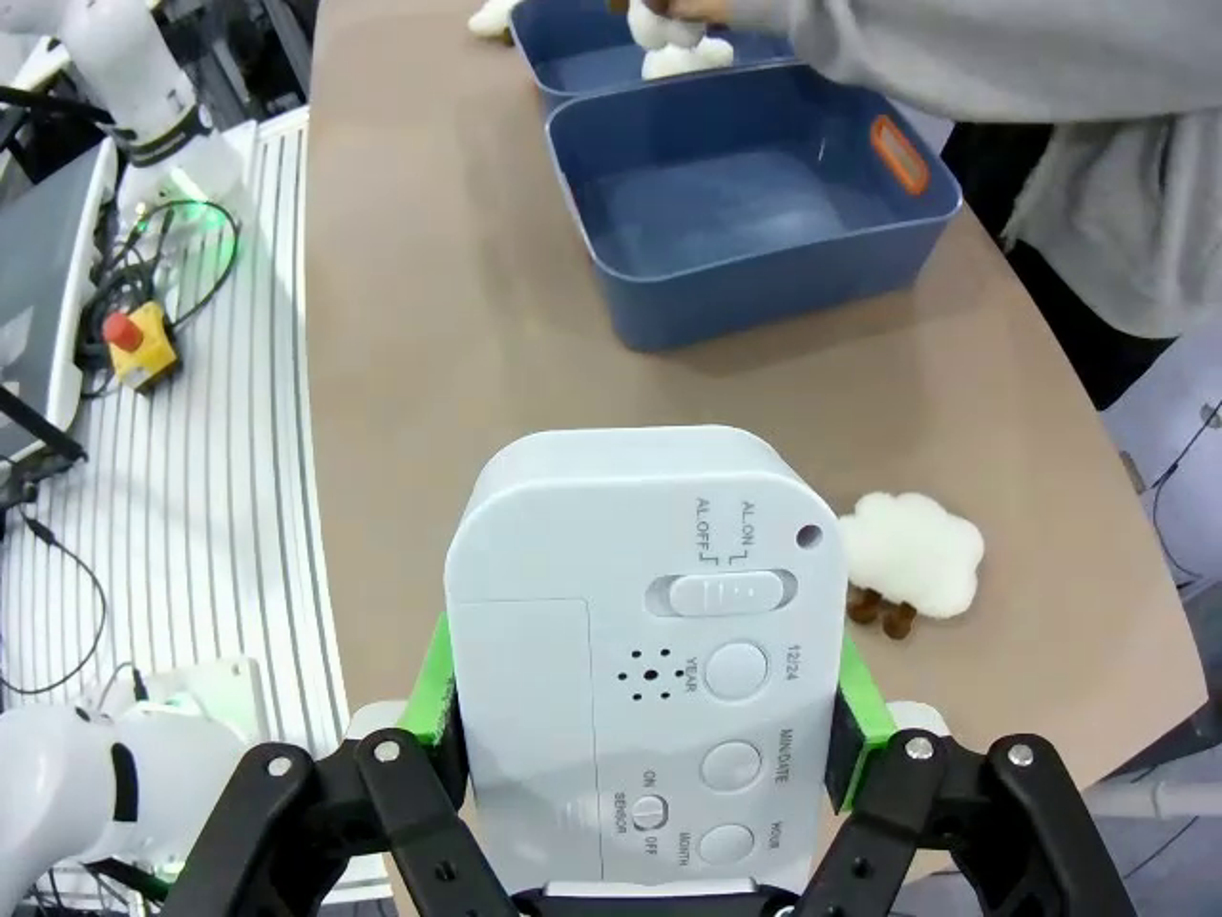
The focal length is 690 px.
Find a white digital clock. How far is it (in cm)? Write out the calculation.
Position in the image: (650, 652)
Endpoints: (451, 657), (840, 660)
Size in the image = sqrt((840 - 451)^2 + (660 - 657)^2) = 389 px
True size ≈ 6.4 cm
Distance = focal length * true size / size in the image = 690 * 6.4 / 389 = 11.4 cm
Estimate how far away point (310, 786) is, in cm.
8.8
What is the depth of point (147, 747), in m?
0.417
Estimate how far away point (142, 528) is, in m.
0.664
